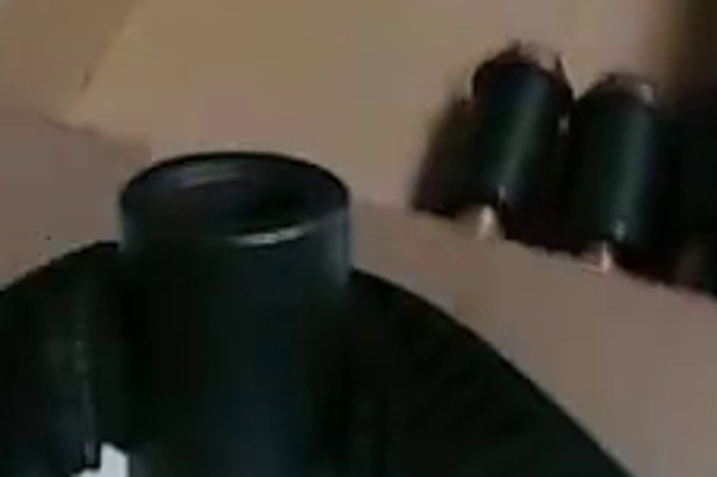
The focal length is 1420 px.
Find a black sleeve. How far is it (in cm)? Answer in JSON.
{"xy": [232, 440], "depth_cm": 12.3}
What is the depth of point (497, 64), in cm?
29.3
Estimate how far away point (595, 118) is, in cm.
28.3
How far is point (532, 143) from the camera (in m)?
0.279
